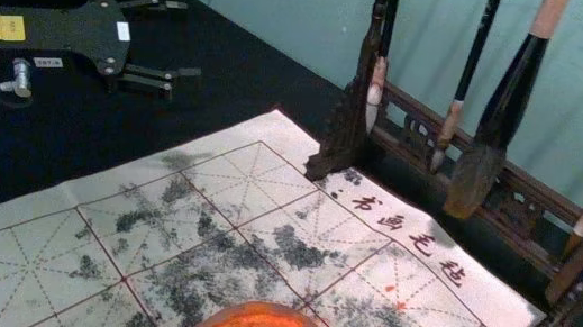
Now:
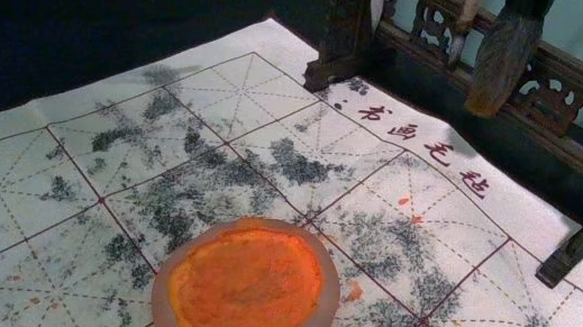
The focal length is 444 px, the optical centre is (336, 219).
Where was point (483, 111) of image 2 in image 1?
[458, 214]
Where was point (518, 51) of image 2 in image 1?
[487, 171]
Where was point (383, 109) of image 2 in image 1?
[374, 200]
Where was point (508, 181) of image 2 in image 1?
[482, 270]
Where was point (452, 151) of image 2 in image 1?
[433, 242]
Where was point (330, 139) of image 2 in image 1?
[327, 227]
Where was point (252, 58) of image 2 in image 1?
[259, 147]
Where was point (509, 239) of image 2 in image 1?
[481, 326]
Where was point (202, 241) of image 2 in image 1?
[213, 322]
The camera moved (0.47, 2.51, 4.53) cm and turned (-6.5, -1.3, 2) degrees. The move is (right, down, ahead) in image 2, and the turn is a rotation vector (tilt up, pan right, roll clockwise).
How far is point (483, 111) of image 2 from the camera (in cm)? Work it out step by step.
Same point in image 1: (458, 214)
Lens distortion: small
Without the rotation = (458, 214) rotated by (6.5, 1.3, -2) degrees = (469, 159)
Parallax in y = 159 - 111 = 48 px
Pixels from centre = 159 - 219 = -60 px
Depth = (focal length * move down - pixels from centre * move ahead) / parallax = (444 * 2.51 - (-60) * 4.53) / 48 = (1114.44 - (-271.8)) / 48 = 1386.24 / 48 = 28.9 cm
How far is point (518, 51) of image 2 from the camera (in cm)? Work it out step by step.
Same point in image 1: (487, 171)
Lens distortion: small
Without the rotation = (487, 171) rotated by (6.5, 1.3, -2) degrees = (499, 113)
Parallax in y = 113 - 51 = 62 px
Pixels from centre = 113 - 219 = -106 px
Depth = (focal length * move down - pixels from centre * move ahead) / parallax = (444 * 2.51 - (-106) * 4.53) / 62 = (1114.44 - (-480.18)) / 62 = 1594.62 / 62 = 25.7 cm
